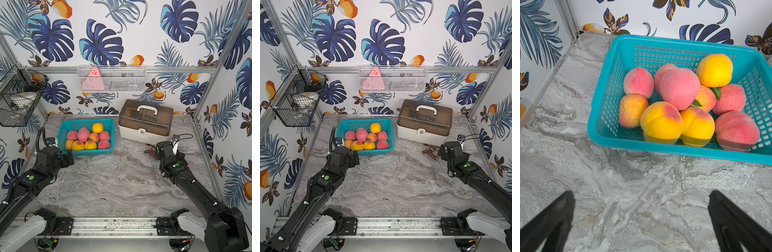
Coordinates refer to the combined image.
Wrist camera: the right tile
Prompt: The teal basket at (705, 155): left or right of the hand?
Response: right

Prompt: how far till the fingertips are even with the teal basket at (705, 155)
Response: 4.0 inches

